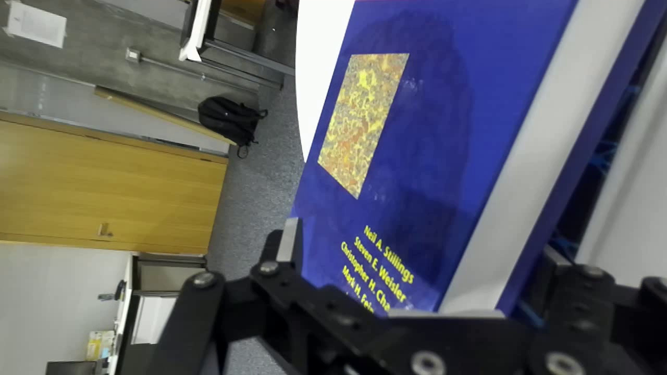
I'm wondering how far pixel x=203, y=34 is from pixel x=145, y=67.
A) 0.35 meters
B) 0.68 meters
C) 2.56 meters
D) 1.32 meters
D)
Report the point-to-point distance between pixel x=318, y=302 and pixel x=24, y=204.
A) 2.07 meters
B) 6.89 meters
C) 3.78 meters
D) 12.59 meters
C)
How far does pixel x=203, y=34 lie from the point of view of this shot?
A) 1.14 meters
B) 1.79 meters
B)
